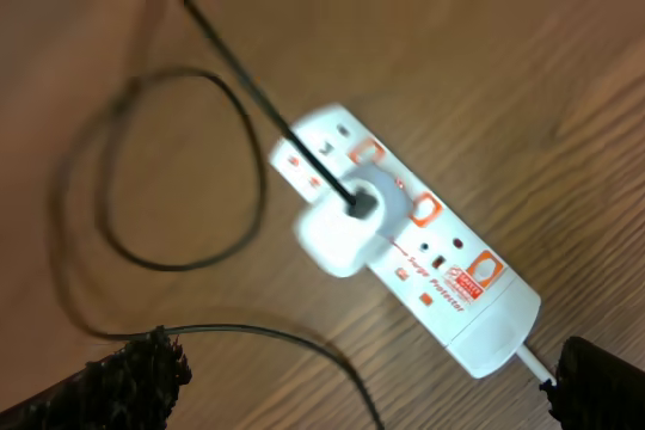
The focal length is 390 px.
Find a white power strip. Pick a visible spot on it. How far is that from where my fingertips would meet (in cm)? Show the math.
Where the fingertips would meet: pixel (370, 355), depth ≈ 9.5 cm
White power strip: pixel (453, 281), depth ≈ 24.8 cm
Ahead = object depth - fingertip depth = 24.8 - 9.5 = 15.3 cm
Right of the fingertips ≈ 5.2 cm
Down from the fingertips ≈ 0.9 cm
Distance = √(ahead² + right² + down²) = √(15.3² + 5.2² + 0.9²) = 16.2 cm
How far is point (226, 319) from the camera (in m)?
0.30
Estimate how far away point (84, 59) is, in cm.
35.4
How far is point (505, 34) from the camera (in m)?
0.28
